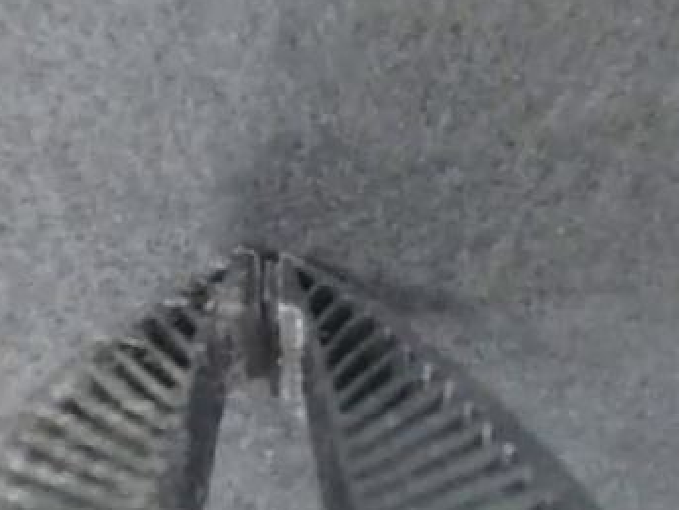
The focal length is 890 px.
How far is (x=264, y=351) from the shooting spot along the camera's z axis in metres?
0.117

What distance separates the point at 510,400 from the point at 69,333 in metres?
0.061

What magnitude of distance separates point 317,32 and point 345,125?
12mm

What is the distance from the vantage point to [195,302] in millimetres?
108

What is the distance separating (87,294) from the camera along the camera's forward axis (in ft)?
0.395

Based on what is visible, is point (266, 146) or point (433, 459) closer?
point (433, 459)

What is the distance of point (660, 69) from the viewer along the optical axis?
0.106 metres

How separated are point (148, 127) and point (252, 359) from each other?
3.2cm

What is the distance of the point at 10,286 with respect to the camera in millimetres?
120

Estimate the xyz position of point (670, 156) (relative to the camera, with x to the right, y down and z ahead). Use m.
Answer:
(0.040, -0.012, 0.110)

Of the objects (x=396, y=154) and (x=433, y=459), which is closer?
(x=433, y=459)

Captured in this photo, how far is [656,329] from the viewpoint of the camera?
119mm

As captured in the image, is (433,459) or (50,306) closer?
(433,459)

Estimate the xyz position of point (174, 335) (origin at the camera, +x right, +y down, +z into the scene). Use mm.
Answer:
(-19, 9, 103)

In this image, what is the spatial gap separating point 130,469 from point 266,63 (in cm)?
4.9

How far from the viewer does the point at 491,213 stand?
0.114 metres

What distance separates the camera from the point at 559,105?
108mm

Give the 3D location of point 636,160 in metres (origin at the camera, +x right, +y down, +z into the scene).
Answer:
(0.037, -0.012, 0.110)

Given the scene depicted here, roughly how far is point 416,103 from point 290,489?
60 mm

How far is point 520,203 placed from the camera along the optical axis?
0.371ft

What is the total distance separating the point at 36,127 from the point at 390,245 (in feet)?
0.156
